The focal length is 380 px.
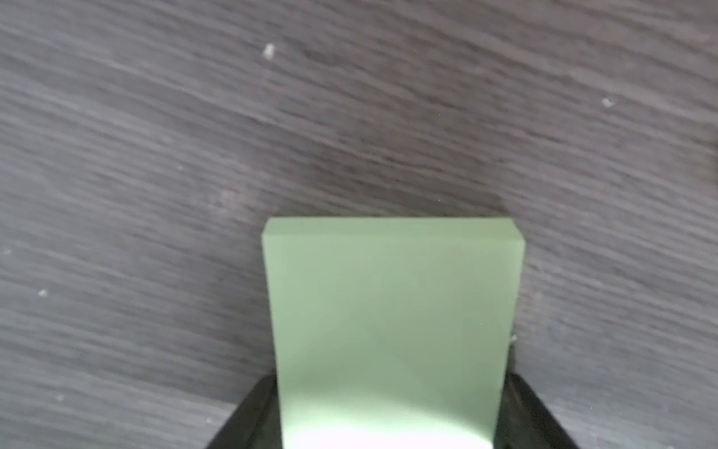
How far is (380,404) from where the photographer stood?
8.8cm

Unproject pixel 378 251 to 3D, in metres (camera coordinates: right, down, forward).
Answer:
(0.004, 0.005, 0.073)

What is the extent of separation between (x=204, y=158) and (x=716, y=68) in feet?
0.317

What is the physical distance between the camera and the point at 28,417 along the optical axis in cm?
10.5

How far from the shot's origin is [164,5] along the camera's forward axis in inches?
2.50

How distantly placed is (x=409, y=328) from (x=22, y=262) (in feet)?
0.274

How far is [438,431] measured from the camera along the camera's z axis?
0.091 metres

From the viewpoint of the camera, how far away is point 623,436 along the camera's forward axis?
0.329 feet

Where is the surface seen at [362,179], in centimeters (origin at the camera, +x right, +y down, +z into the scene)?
(0.1, -0.9, 7.5)

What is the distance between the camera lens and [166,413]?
0.103m

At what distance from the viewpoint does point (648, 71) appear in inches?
2.49

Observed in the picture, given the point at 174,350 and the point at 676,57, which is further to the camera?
the point at 174,350

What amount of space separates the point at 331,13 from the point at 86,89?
0.155 feet

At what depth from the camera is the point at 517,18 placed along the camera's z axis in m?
0.061

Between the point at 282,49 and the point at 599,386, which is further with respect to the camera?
the point at 599,386

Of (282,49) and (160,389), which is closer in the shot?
(282,49)

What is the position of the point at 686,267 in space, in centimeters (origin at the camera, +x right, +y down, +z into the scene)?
(7.1, 0.9, 7.9)

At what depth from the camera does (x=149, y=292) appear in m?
0.088

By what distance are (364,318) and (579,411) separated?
0.063m

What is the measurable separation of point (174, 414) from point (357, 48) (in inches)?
3.73

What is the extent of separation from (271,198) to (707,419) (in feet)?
0.395
